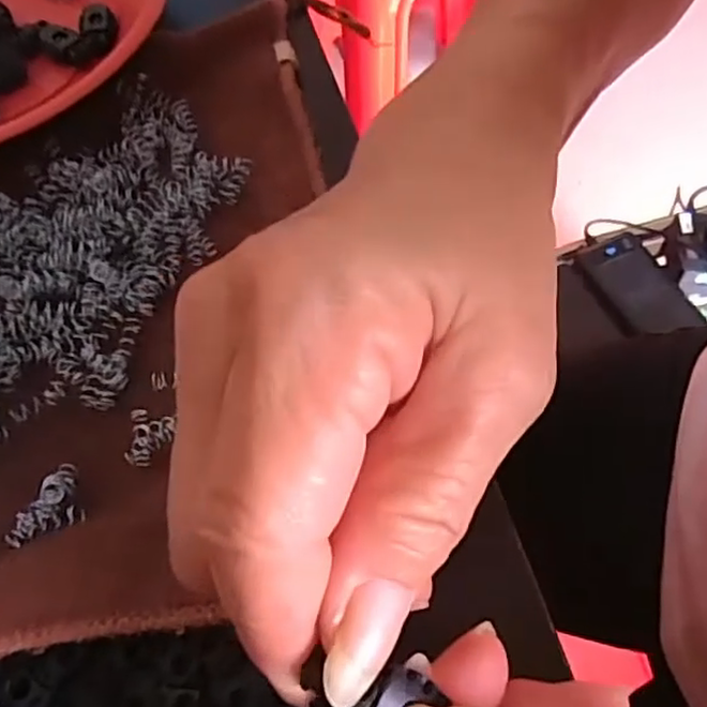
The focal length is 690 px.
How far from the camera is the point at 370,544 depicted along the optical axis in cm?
11.9

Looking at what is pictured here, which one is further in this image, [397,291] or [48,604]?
[48,604]

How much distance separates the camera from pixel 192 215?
0.871 ft

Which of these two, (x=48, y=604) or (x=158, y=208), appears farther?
(x=158, y=208)

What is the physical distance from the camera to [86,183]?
0.273 metres

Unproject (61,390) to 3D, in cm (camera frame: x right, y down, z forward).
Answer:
(-10.0, 1.3, 23.4)

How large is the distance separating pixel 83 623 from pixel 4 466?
0.064m

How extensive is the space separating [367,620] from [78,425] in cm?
14.5

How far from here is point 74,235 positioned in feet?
0.859

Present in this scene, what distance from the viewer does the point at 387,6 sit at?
966 millimetres

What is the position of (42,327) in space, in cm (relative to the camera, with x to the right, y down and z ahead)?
(-11.1, -0.9, 24.5)

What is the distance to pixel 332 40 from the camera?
140.5 centimetres

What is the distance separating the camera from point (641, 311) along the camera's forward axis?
0.709 metres

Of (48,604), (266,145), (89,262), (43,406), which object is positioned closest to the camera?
(48,604)

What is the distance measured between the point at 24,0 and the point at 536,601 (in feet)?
1.245

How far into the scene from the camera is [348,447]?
0.364 feet

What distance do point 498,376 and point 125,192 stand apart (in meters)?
0.201

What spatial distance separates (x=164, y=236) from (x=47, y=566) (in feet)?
0.409

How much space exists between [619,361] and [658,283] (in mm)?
304

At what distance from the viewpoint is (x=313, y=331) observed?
10.7 centimetres

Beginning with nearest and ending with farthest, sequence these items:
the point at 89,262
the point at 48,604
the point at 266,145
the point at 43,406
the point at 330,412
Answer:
the point at 330,412
the point at 48,604
the point at 43,406
the point at 89,262
the point at 266,145

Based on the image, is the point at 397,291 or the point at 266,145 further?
the point at 266,145

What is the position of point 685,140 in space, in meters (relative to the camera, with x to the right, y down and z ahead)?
(0.404, -0.259, 0.852)
